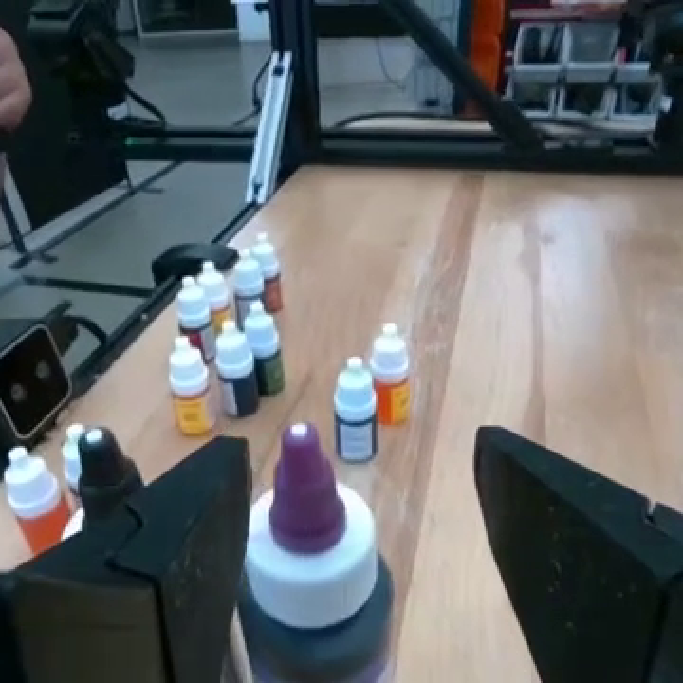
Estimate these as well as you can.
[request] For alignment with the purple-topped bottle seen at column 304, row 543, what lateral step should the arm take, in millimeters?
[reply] Estimate: 11mm to the left.
